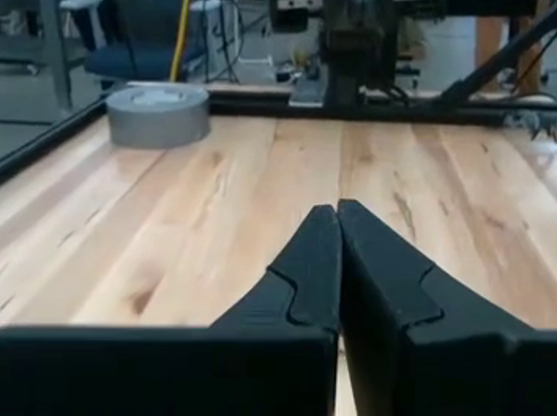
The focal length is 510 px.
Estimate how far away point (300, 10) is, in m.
0.557
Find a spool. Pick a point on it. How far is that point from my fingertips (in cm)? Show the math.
Where the fingertips would meet: at (340, 226), depth ≈ 11.0 cm
Spool: at (157, 114), depth ≈ 66.9 cm
Forward = object depth - fingertip depth = 66.9 - 11.0 = 55.9 cm
Right of the fingertips ≈ -18.8 cm
Down from the fingertips ≈ -4.9 cm
Distance = √(forward² + right² + down²) = √(55.9² + (-18.8)² + (-4.9)²) = 59.2 cm
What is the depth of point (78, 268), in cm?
43.2
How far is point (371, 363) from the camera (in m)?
0.078
